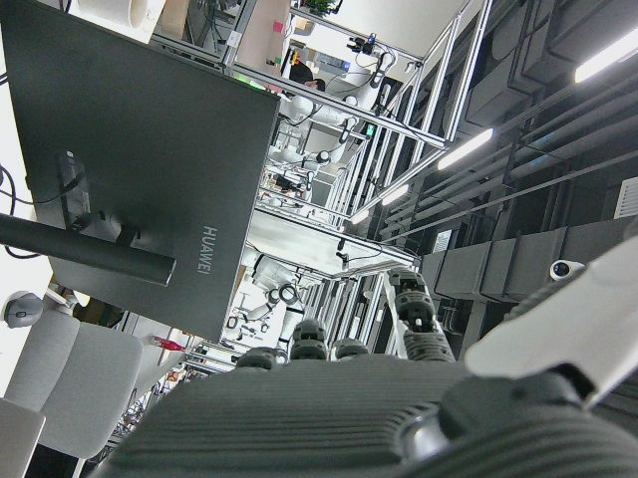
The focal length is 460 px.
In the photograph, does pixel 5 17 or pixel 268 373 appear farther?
pixel 5 17

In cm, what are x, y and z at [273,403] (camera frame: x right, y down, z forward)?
(-1.0, 3.5, 10.0)

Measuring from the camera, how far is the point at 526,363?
89mm

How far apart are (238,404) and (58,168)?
637 mm

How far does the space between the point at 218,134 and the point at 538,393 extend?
1.647ft

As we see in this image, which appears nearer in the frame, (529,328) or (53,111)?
(529,328)

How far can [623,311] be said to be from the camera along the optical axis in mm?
88

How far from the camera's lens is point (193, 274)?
712mm

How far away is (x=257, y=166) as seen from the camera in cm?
55.6

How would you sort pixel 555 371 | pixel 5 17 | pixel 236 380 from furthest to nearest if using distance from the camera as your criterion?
pixel 5 17, pixel 236 380, pixel 555 371

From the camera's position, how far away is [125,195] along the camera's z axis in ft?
2.06

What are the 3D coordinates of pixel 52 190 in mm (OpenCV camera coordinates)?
(-381, -74, 656)

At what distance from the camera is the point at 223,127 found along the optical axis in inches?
20.73

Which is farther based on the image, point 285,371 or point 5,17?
point 5,17

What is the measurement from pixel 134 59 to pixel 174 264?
0.875ft

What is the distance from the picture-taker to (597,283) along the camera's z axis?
0.305 feet

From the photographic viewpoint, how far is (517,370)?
90 mm

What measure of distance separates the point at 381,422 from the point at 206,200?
54.2cm

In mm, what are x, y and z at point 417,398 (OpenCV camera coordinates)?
(21, 34, 101)

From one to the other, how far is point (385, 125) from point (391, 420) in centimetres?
230.3

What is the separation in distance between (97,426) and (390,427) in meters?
1.79

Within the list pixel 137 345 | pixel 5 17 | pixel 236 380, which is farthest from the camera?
pixel 137 345

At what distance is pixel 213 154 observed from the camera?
553mm
